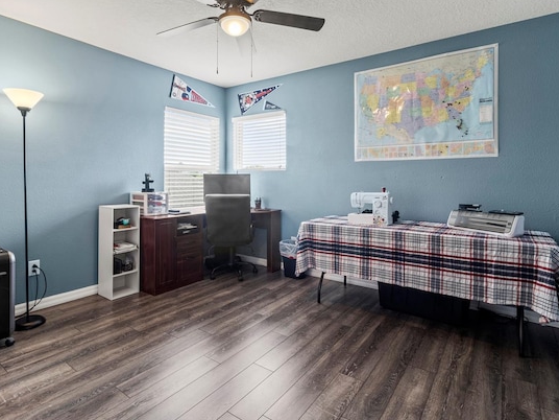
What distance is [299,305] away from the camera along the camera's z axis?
10.2 ft

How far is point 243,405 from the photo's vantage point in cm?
169

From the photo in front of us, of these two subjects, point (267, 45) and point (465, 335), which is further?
point (267, 45)

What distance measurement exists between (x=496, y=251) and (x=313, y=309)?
1526 mm

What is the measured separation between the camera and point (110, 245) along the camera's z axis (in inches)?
124

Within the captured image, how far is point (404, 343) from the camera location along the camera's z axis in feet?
7.98

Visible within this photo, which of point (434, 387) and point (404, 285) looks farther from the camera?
point (404, 285)

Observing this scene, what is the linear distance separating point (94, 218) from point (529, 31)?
14.4ft

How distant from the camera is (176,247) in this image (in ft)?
11.5

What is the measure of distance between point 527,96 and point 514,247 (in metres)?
1.45

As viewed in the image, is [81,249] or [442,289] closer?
[442,289]

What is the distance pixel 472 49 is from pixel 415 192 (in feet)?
4.58

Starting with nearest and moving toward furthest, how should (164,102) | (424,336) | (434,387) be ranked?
(434,387) < (424,336) < (164,102)

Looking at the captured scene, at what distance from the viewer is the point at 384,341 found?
246 cm

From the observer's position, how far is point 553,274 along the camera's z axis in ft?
7.01

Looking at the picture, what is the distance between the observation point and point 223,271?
421cm

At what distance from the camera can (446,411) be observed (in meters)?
1.71

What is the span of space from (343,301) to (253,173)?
87.4 inches

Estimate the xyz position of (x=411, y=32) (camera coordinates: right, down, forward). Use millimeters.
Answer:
(1223, -1649, 3059)

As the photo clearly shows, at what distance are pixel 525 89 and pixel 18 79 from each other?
14.4 ft

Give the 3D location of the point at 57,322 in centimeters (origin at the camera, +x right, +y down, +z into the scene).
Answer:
(-185, 94, 260)

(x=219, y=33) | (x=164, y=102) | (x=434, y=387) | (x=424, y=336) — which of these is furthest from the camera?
(x=164, y=102)

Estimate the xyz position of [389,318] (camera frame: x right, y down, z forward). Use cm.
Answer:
(96, 95, 289)
